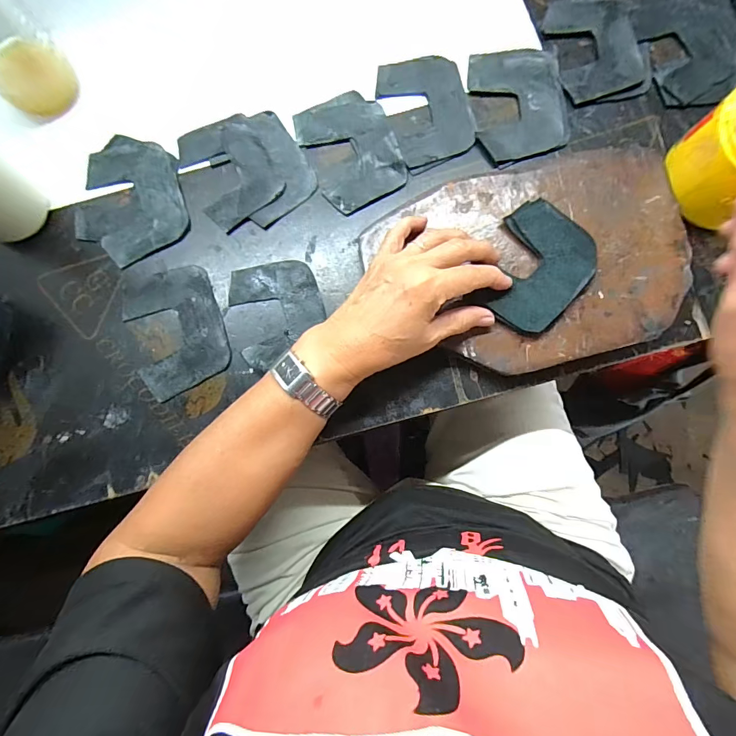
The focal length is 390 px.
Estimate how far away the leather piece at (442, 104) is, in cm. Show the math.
Opposite edges: (409, 60), (442, 161)
Actual size ≈ 9.9 cm
Size in the image = √((442 - 409)² + (161 - 60)²) = 106 px
Distance from the camera = focal length · actual size / size in the image = 390 · 9.9 / 106 = 36.4 cm
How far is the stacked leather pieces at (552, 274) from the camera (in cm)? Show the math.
Opposite edges: (567, 216), (502, 324)
Actual size ≈ 10.3 cm
Size in the image = √((567 - 502)² + (324 - 216)²) = 126 px
Distance from the camera = focal length · actual size / size in the image = 390 · 10.3 / 126 = 31.9 cm
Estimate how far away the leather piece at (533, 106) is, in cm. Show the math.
Opposite edges: (507, 51), (527, 158)
Actual size ≈ 10.2 cm
Size in the image = √((527 - 507)² + (158 - 51)²) = 109 px
Distance from the camera = focal length · actual size / size in the image = 390 · 10.2 / 109 = 36.5 cm
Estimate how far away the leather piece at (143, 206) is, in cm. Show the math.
Opposite edges: (122, 135), (122, 268)
Actual size ≈ 12.1 cm
Size in the image = 268 - 135 = 133 px
Distance from the camera = focal length · actual size / size in the image = 390 · 12.1 / 133 = 35.5 cm
